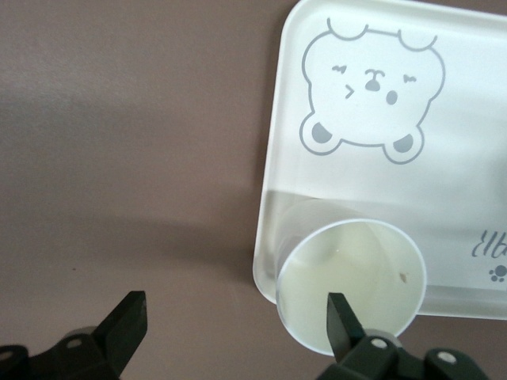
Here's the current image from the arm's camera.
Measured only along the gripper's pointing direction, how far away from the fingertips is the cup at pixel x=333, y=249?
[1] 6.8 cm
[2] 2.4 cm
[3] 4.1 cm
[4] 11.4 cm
1

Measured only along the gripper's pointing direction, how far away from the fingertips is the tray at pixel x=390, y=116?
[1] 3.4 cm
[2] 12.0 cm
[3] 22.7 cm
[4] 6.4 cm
4

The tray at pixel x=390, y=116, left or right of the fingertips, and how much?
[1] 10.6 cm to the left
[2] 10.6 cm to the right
2

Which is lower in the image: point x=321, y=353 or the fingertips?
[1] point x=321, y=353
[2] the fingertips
1

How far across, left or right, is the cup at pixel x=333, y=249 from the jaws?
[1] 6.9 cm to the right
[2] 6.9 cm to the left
1

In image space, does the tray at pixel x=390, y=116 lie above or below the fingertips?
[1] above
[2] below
1

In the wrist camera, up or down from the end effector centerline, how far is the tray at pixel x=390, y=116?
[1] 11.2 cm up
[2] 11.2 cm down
1

